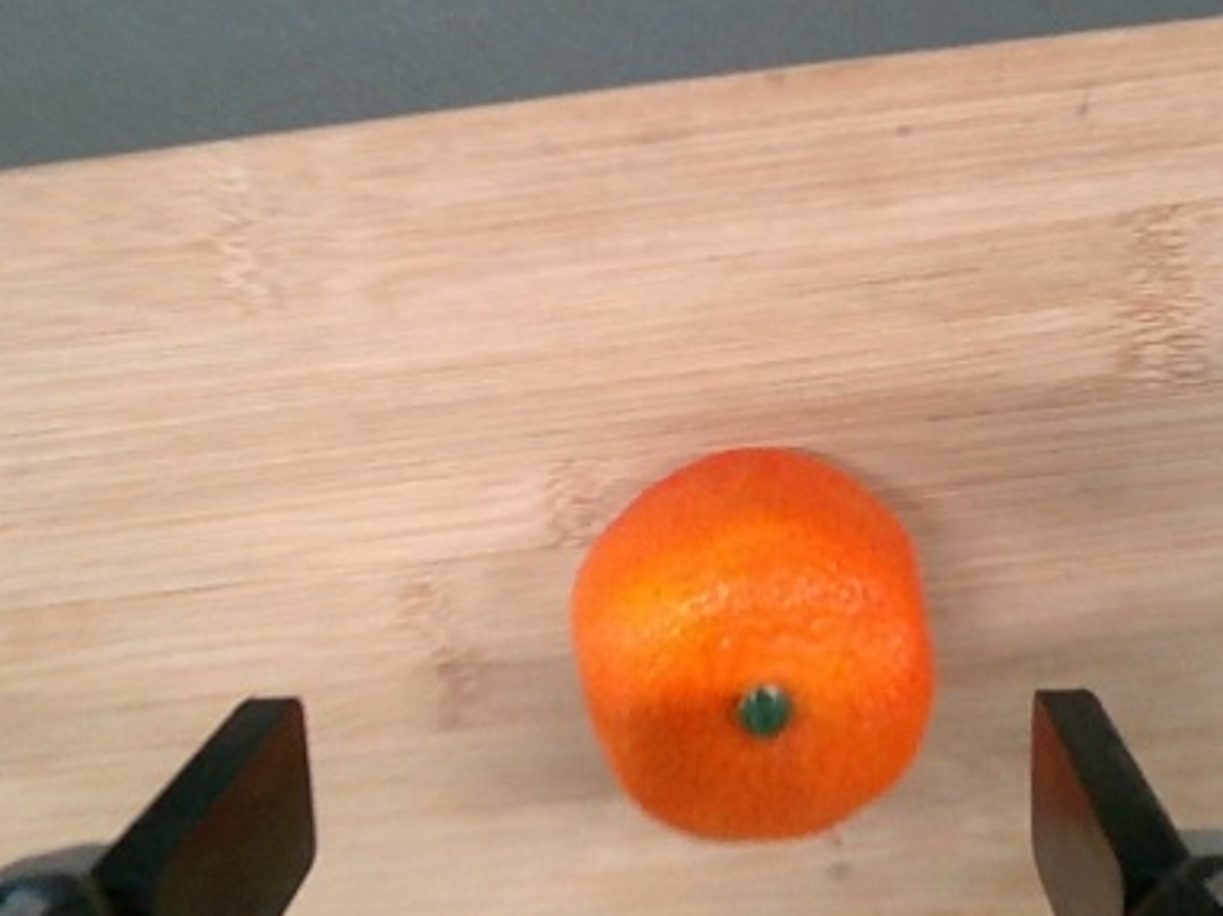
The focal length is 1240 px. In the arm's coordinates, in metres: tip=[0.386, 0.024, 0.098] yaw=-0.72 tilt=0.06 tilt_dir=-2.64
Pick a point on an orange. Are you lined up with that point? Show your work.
Orange: at (755, 662)
Where the gripper would land: (696, 645)
Offset right in the picture ≈ 0.010 m
Offset up in the picture ≈ -0.003 m
Picture right, in the arm's axes = (cos(yaw), sin(yaw)) = (cos(-0.72), sin(-0.72)) = (0.752, -0.659)
Picture up, in the arm's axes = (-sin(yaw), cos(yaw)) = (0.659, 0.752)
Move = offset right * picture right + offset up * picture up = 0.010 * (0.752, -0.659) + (-0.003) * (0.659, 0.752) = (0.006, -0.009) m
New position = tip + move = (0.386, 0.024) + (0.006, -0.009) = (0.392, 0.015) m
Length of the move = sqrt(0.006^2 + (-0.009)^2) = 0.011 m
Lined up (within 0.02 m)? 0.011 < 0.02, so yes
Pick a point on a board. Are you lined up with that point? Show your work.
Board: at (279, 413)
Where the gripper would land: (696, 645)
Offset right in the picture ≈ -0.089 m
Offset up in the picture ≈ 0.028 m
Picture right, in the arm's axes = (cos(yaw), sin(yaw)) = (cos(-0.72), sin(-0.72)) = (0.752, -0.659)
Picture up, in the arm's axes = (-sin(yaw), cos(yaw)) = (0.659, 0.752)
Move = offset right * picture right + offset up * picture up = -0.089 * (0.752, -0.659) + 0.028 * (0.659, 0.752) = (-0.048, 0.080) m
New position = tip + move = (0.386, 0.024) + (-0.048, 0.080) = (0.338, 0.104) m
Length of the move = sqrt((-0.048)^2 + 0.080^2) = 0.093 m
Lined up (within 0.02 m)? 0.093 >= 0.02, so no
